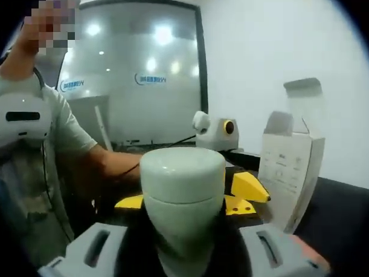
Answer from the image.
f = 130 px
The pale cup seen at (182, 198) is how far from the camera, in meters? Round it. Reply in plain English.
It's about 0.06 m away.
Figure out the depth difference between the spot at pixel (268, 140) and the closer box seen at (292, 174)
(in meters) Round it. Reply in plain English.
About 0.03 m.
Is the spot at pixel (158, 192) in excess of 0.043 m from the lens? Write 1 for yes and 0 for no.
1
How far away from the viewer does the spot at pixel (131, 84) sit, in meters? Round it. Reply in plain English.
Estimated at 0.80 m.
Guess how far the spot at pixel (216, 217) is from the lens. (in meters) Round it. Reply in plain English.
0.08 m or so.
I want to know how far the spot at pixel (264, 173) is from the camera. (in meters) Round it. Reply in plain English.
About 0.12 m.
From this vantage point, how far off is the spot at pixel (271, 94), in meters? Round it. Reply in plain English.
Depth: 0.47 m.
